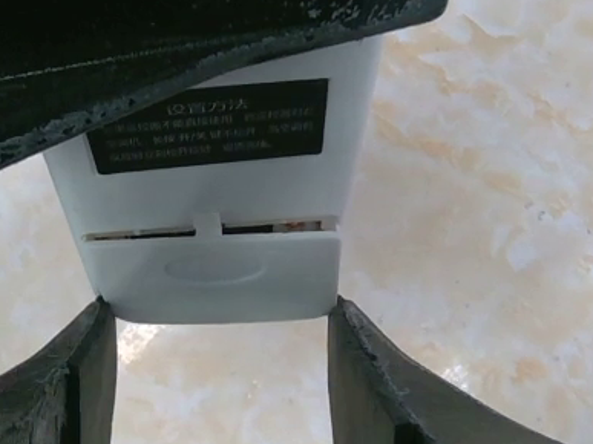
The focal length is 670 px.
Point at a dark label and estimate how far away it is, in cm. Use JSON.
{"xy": [258, 120], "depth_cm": 9.8}
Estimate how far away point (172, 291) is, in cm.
13.4
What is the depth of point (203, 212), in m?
0.114
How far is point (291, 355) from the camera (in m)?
0.317
